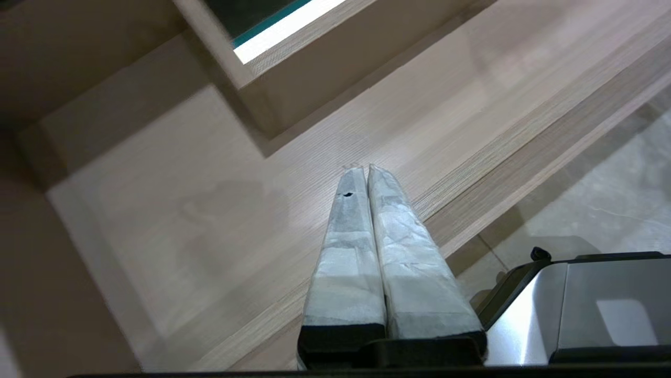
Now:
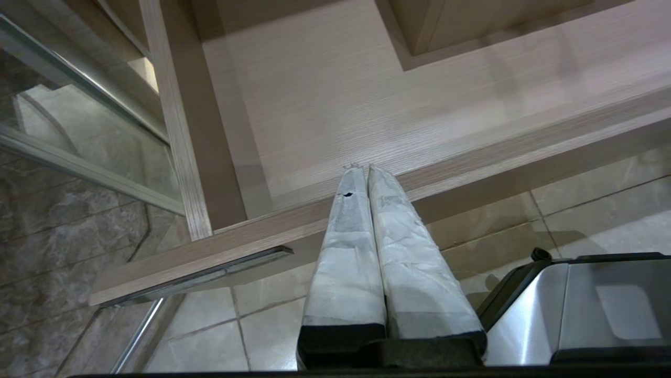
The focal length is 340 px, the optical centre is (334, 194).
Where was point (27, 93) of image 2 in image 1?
out of view
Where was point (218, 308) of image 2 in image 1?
hidden
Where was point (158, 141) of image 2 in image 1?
hidden
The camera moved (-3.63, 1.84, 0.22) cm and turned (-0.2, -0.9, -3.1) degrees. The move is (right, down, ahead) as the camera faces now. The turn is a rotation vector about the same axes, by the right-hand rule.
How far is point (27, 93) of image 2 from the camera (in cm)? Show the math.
In image 1: out of view, so can't triangulate
Depth ≈ 32.1 cm
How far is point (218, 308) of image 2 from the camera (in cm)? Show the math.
In image 1: hidden, so can't triangulate
Depth ≈ 60.6 cm
